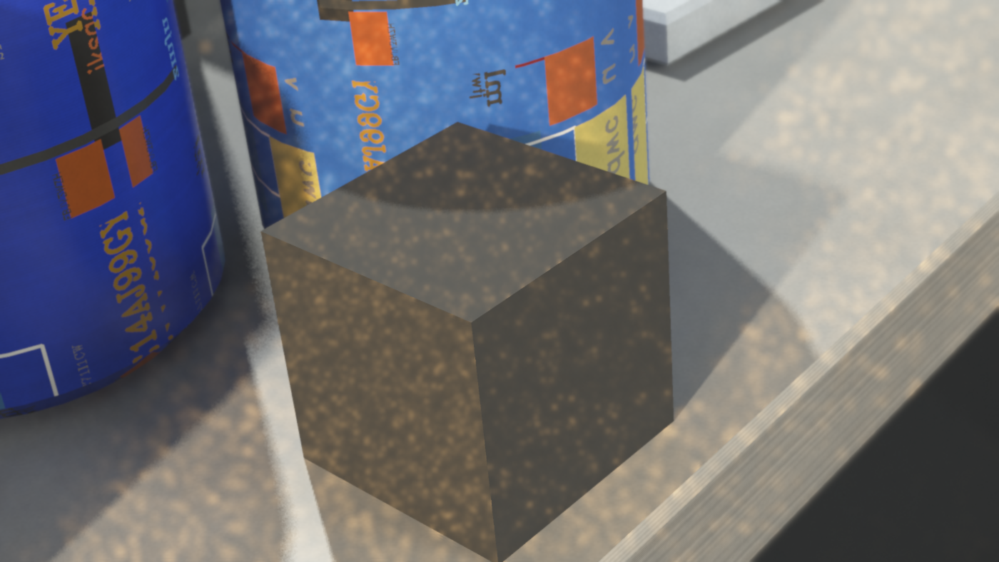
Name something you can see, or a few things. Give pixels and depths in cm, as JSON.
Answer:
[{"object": "cube", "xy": [477, 331], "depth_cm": 21.9}]

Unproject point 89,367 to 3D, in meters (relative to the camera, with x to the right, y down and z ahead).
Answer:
(-0.073, 0.015, 0.280)

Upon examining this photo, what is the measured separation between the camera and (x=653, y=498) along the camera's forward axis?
0.251 metres

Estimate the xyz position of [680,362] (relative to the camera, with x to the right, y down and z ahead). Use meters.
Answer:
(0.032, 0.015, 0.282)

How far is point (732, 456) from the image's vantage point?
0.261m

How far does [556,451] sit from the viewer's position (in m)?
0.243

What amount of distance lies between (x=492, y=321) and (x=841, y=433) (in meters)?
0.099

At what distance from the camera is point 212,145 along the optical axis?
0.373 metres

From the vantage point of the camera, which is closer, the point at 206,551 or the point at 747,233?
the point at 206,551

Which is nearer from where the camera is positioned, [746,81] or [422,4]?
[422,4]

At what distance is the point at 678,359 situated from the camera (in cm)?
28.3

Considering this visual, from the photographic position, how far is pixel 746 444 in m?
0.263

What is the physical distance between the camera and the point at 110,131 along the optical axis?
0.875 ft

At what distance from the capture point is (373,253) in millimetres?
235

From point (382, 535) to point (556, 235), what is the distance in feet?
0.184

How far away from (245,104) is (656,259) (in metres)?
0.097

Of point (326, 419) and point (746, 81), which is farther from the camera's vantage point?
point (746, 81)

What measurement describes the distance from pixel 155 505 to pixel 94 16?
8.1 centimetres
